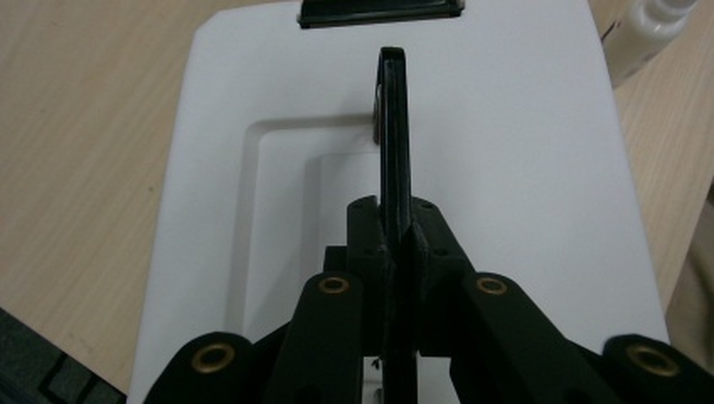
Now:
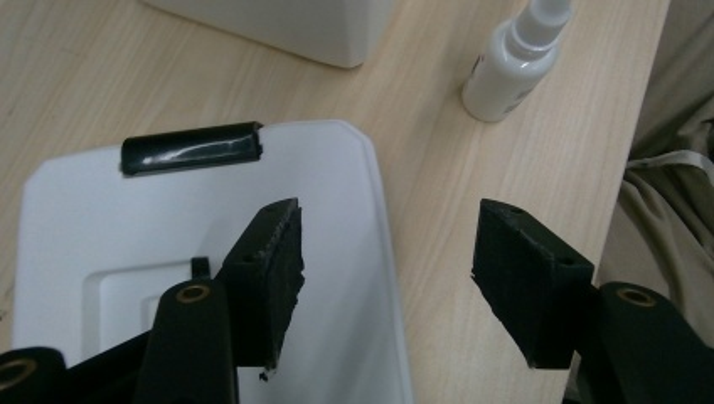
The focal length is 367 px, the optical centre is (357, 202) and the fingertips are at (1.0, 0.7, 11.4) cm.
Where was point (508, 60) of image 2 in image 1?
[644, 21]
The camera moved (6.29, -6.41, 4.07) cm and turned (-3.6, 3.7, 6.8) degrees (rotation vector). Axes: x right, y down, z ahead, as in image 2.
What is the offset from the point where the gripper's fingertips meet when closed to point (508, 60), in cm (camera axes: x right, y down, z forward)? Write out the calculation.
In image 1: (644, 21)
Lens distortion: small
With the camera's turn undone = (644, 21) rotated by (3.6, -3.7, -6.8) degrees = (593, -31)
Parallax in y = -31 - 60 = -91 px
Pixels from centre = -31 - 202 = -233 px
Depth = (focal length * move down - pixels from centre * move ahead) / parallax = (367 * (-6.41) - (-233) * 4.07) / (-91) = (-2352.47 - (-948.31)) / (-91) = -1404.16 / (-91) = 15.4 cm
Right of the camera = (x - centre x) * depth / focal length = (508 - 357) * 15.4 / 367 = 6.3 cm
Down from the camera = (y - centre y) * depth / focal length = (60 - 202) * 15.4 / 367 = -6.0 cm
Offset = (right, down, depth) - fingertips = (6.3, -6.0, 15.4) - (1.0, 0.7, 11.4) = (5.3, -6.7, 4.0) cm
Between the fingers? no
